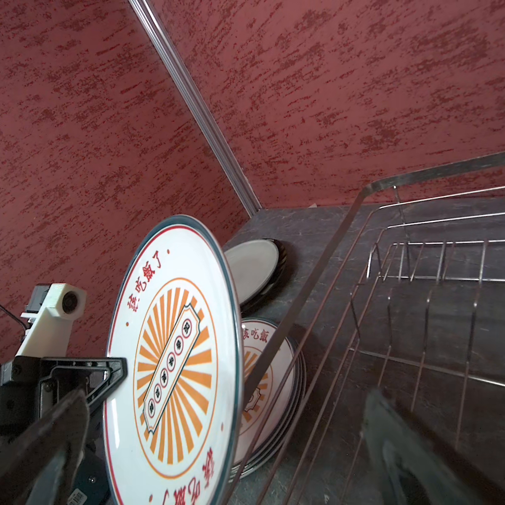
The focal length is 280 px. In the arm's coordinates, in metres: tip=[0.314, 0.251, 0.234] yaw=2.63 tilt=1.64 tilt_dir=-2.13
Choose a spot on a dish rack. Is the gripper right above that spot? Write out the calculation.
Dish rack: pixel (455, 281)
Going straight down, the gripper lands: below the picture
Gap right in the picture ≈ 0.197 m
Gap up in the picture ≈ 0.222 m
Picture right, in the arm's axes = (cos(yaw), sin(yaw)) = (cos(2.63), sin(2.63)) = (-0.872, 0.490)
Picture up, in the arm's axes = (-sin(yaw), cos(yaw)) = (-0.490, -0.872)
Move = gap right · picture right + gap up · picture up = 0.197 · (-0.872, 0.490) + 0.222 · (-0.490, -0.872) = (-0.281, -0.097) m
Goal = tip + move = (0.314, 0.251) + (-0.281, -0.097) = (0.033, 0.154) m
Distance to move = √((-0.281)² + (-0.097)²) = 0.297 m
Lined up (within 0.02 m)? 0.297 ≥ 0.02, so no
